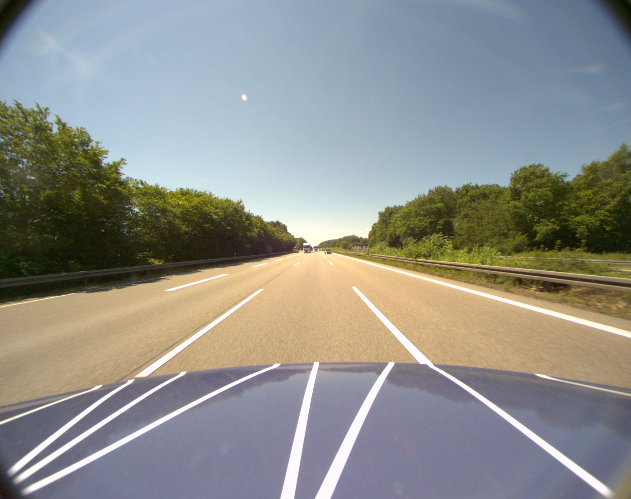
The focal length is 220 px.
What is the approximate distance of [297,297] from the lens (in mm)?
7675

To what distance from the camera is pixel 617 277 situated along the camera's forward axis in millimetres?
6473

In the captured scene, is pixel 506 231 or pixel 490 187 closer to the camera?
pixel 506 231

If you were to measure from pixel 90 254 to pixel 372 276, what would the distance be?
53.8 ft

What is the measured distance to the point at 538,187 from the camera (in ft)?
123

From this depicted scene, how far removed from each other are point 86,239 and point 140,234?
421cm

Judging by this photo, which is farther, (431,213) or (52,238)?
(431,213)

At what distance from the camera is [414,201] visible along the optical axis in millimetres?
64998

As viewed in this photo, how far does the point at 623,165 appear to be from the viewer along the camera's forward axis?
110ft

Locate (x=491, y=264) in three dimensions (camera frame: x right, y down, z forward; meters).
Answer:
(7.25, 0.50, 9.18)

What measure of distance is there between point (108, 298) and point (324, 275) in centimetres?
979

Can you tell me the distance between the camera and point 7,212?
8.80 meters

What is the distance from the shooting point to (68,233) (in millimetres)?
11495

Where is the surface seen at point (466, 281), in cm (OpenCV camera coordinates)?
(624, 121, 923)

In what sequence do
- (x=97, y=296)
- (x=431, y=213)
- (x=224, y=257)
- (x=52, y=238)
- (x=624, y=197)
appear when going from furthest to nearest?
(x=431, y=213), (x=624, y=197), (x=224, y=257), (x=52, y=238), (x=97, y=296)

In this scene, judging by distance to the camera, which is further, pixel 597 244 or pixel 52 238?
pixel 597 244

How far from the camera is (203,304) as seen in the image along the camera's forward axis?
709 cm

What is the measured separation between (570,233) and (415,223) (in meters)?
28.0

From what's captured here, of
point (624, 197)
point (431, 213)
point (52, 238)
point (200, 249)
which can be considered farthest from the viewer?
point (431, 213)

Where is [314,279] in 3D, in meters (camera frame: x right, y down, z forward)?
(-0.10, 1.47, 11.93)

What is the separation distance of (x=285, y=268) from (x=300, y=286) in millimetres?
9156

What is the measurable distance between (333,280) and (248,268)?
1108cm

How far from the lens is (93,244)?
13362 millimetres
